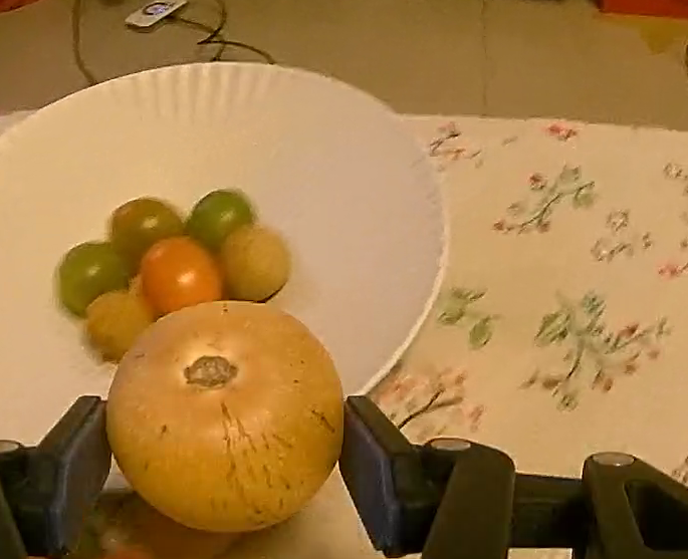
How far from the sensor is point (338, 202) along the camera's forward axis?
0.292 meters

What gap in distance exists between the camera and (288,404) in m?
0.135

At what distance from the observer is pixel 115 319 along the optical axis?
0.826 feet

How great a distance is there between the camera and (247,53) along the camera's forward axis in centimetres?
101.1

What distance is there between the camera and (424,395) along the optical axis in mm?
249

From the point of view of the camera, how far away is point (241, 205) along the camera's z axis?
0.940 feet

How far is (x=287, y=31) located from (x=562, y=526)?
103.1 cm

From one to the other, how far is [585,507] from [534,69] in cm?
93.0

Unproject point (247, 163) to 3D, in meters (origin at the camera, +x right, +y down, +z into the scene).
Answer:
(-0.041, -0.050, 0.318)

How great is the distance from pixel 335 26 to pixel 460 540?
1.043 meters

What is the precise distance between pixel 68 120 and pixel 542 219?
21.4cm

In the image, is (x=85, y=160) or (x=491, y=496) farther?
(x=85, y=160)

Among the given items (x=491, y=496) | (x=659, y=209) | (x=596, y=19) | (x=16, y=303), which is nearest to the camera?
(x=491, y=496)

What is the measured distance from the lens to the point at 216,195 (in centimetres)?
29.0

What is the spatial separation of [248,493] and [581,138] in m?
0.266

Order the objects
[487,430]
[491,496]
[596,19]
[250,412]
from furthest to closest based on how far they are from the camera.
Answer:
[596,19] > [487,430] > [250,412] > [491,496]

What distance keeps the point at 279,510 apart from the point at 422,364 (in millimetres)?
128

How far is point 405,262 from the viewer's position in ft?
0.830

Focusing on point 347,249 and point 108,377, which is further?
point 347,249

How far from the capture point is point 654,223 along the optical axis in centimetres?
29.8

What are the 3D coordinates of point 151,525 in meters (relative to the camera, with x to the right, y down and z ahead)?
(-0.059, 0.078, 0.221)

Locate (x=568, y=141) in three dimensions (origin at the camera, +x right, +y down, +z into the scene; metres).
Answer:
(0.107, -0.063, 0.337)

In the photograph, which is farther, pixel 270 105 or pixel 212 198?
pixel 270 105
